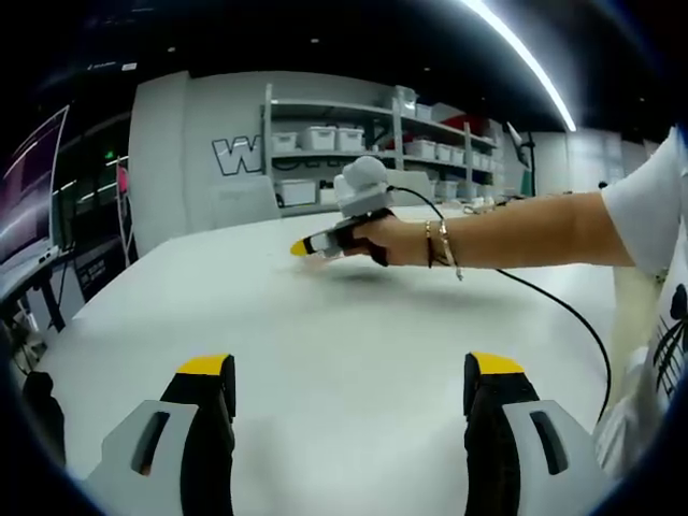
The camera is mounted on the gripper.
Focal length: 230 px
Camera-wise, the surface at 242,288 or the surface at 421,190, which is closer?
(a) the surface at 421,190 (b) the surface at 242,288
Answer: b
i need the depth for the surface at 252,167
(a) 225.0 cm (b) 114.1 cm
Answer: a
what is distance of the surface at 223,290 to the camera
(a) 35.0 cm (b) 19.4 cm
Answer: a
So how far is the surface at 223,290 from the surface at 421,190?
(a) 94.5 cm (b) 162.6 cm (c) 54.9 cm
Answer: b
